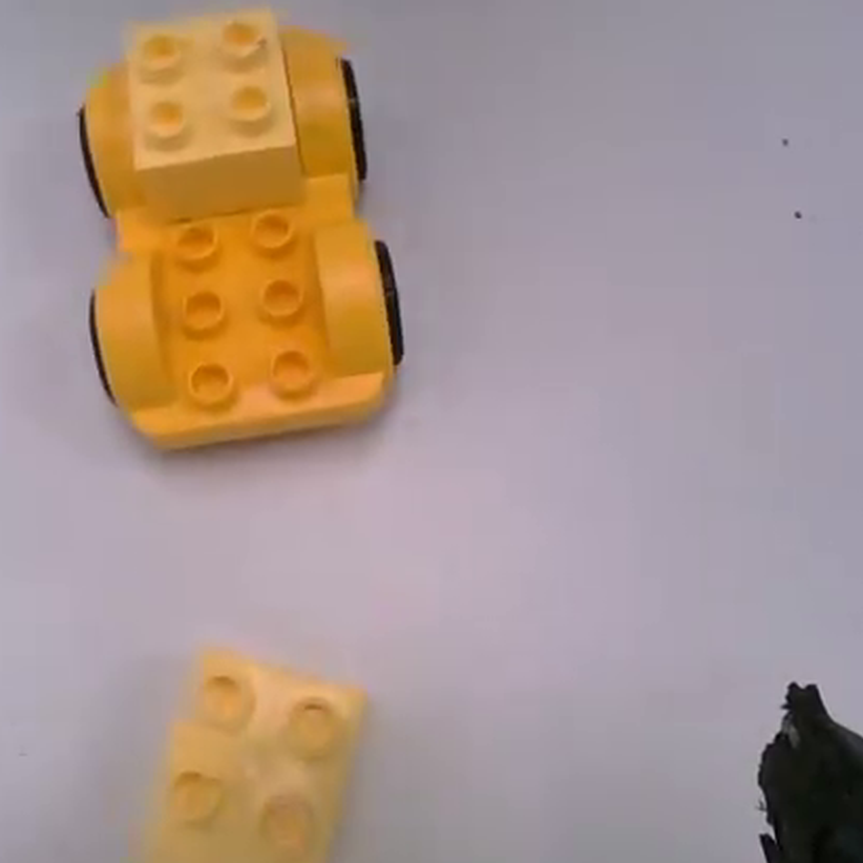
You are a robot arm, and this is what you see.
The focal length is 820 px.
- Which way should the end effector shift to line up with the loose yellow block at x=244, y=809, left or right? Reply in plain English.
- Relative to my fingers, the loose yellow block at x=244, y=809 is on my left.
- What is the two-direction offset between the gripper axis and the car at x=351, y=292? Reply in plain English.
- In the gripper's own frame, pointing the fingers straight at the car at x=351, y=292 calls for a shift of 0.1 centimeters to the left and 3.3 centimeters up.
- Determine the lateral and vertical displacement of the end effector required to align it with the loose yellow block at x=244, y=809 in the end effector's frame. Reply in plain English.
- The in-plane displacement from the gripper axis to the loose yellow block at x=244, y=809 amounts to 1.9 centimeters to the left and 4.1 centimeters down.
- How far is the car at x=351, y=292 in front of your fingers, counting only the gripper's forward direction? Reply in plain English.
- Moving straight along its axis, the tool tip reaches the level of the car at x=351, y=292 after 8.3 centimeters.
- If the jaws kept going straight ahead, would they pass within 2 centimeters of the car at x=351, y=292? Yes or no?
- no
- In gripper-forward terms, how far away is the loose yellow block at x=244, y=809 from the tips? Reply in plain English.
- Moving straight along its axis, the tool tip reaches the level of the loose yellow block at x=244, y=809 after 2.8 centimeters.
